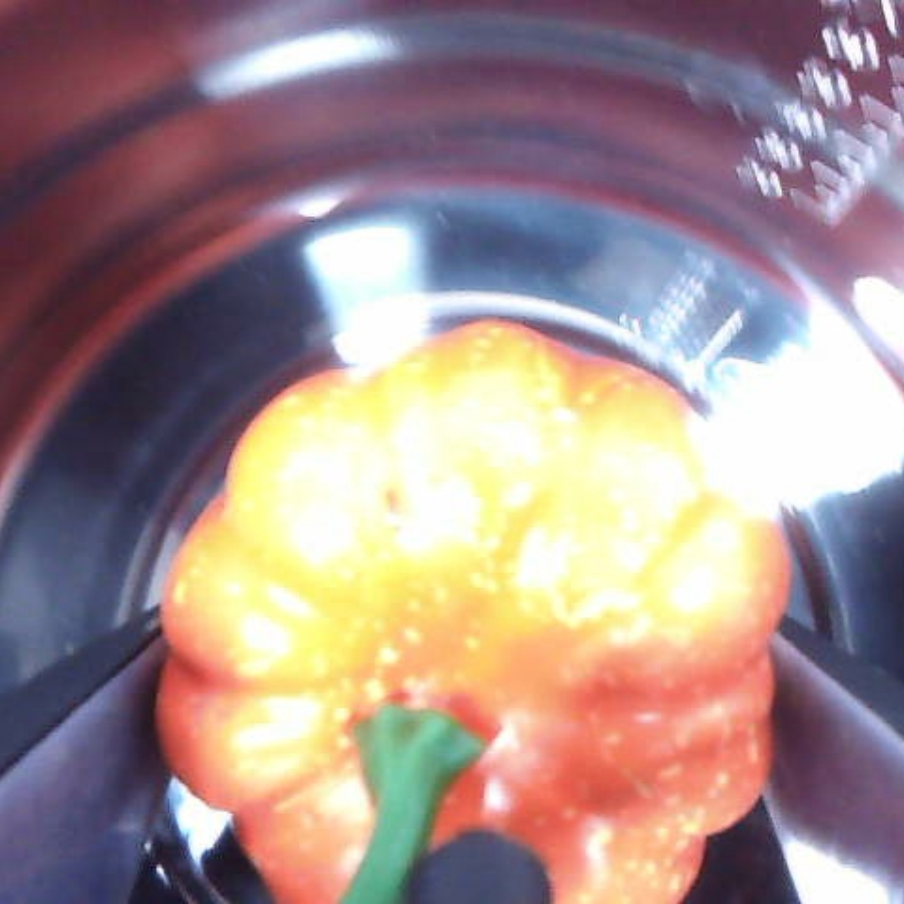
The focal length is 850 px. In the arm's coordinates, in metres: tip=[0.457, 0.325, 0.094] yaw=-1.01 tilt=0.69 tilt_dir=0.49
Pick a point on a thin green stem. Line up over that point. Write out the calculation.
Thin green stem: at (403, 793)
Where the gripper would land: (464, 613)
Error right in the image ≈ -0.009 m
Error up in the image ≈ -0.024 m
Image right, in the arm's axes = (cos(yaw), sin(yaw)) = (cos(-1.01), sin(-1.01)) = (0.532, -0.847)
Image up, in the arm's axes = (-sin(yaw), cos(yaw)) = (0.847, 0.532)
Move = error right × image right + error up × image up = -0.009 × (0.532, -0.847) + (-0.024) × (0.847, 0.532) = (-0.025, -0.005) m
Goal = tip + move = (0.457, 0.325) + (-0.025, -0.005) = (0.432, 0.320) m
Distance to move = √((-0.025)² + (-0.005)²) = 0.025 m
Already lined up (within 0.02 m)? 0.025 ≥ 0.02, so no
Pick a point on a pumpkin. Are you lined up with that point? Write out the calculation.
Pumpkin: at (479, 624)
Where the gripper would land: (464, 613)
Error right in the image ≈ -0.001 m
Error up in the image ≈ -0.005 m
Image right, in the arm's axes = (cos(yaw), sin(yaw)) = (cos(-1.01), sin(-1.01)) = (0.532, -0.847)
Image up, in the arm's axes = (-sin(yaw), cos(yaw)) = (0.847, 0.532)
Move = error right × image right + error up × image up = -0.001 × (0.532, -0.847) + (-0.005) × (0.847, 0.532) = (-0.005, -0.002) m
Goal = tip + move = (0.457, 0.325) + (-0.005, -0.002) = (0.452, 0.323) m
Distance to move = √((-0.005)² + (-0.002)²) = 0.005 m
Lined up (within 0.02 m)? 0.005 < 0.02, so yes
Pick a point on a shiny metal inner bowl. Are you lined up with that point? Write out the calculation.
Shiny metal inner bowl: at (76, 377)
Where the gripper would land: (464, 613)
Error right in the image ≈ -0.071 m
Error up in the image ≈ 0.043 m
Image right, in the arm's axes = (cos(yaw), sin(yaw)) = (cos(-1.01), sin(-1.01)) = (0.532, -0.847)
Image up, in the arm's axes = (-sin(yaw), cos(yaw)) = (0.847, 0.532)
Move = error right × image right + error up × image up = -0.071 × (0.532, -0.847) + 0.043 × (0.847, 0.532) = (-0.001, 0.083) m
Goal = tip + move = (0.457, 0.325) + (-0.001, 0.083) = (0.456, 0.408) m
Distance to move = √((-0.001)² + 0.083²) = 0.083 m
Lined up (within 0.02 m)? 0.083 ≥ 0.02, so no
